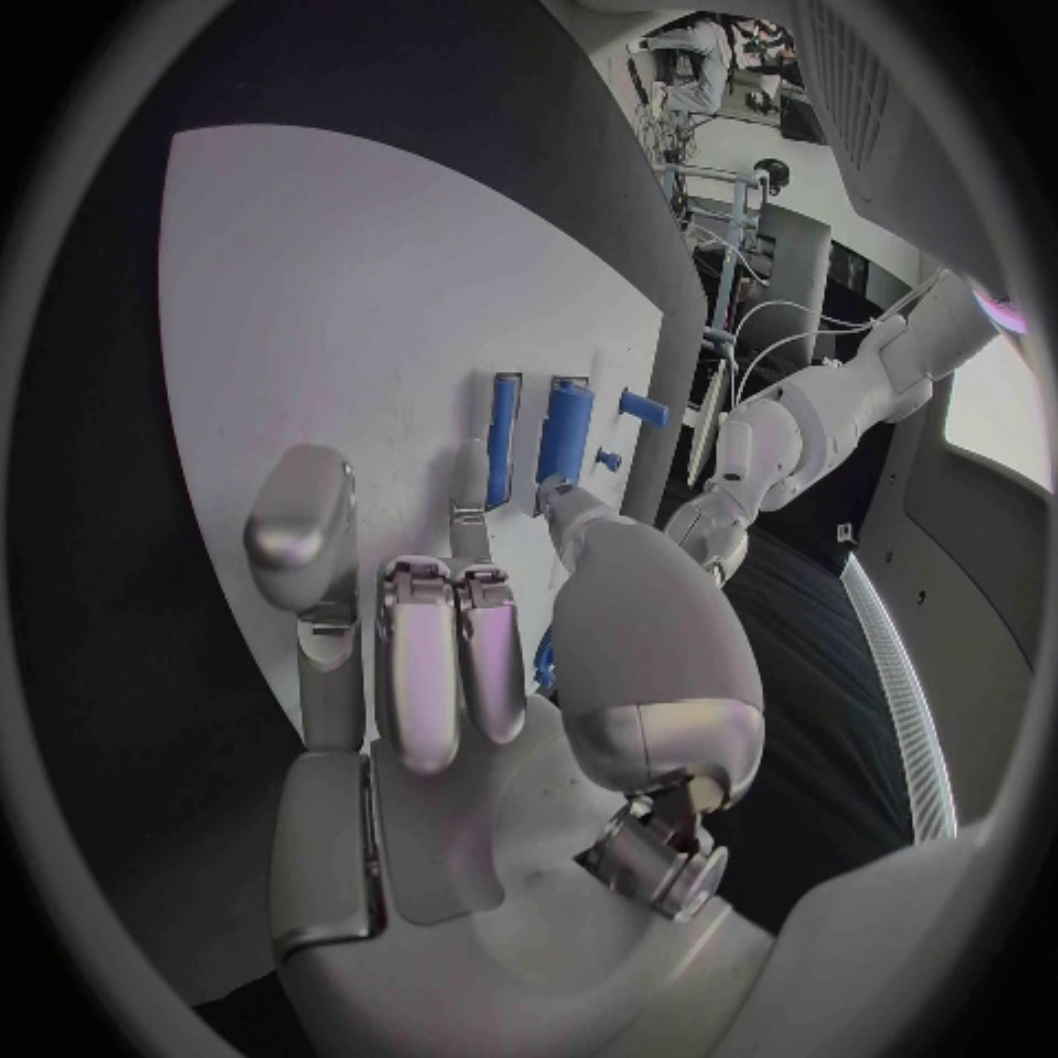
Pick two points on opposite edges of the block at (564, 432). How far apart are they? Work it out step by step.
Real size ≈ 2.6 cm
Edge pixels: (542, 429), (588, 437)
Apparent size = √((588 − 542)² + (437 − 429)²) = 47 px
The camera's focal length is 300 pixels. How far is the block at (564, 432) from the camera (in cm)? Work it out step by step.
Depth = focal length × real size ÷ apparent size = 300 × 2.6 ÷ 47 = 16.6 cm
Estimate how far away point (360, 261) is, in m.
0.073
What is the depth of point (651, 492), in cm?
53.1
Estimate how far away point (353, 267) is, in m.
0.072
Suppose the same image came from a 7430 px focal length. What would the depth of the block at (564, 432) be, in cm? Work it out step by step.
Depth = focal length × real size ÷ apparent size = 7430 × 2.6 ÷ 47 = 411.0 cm
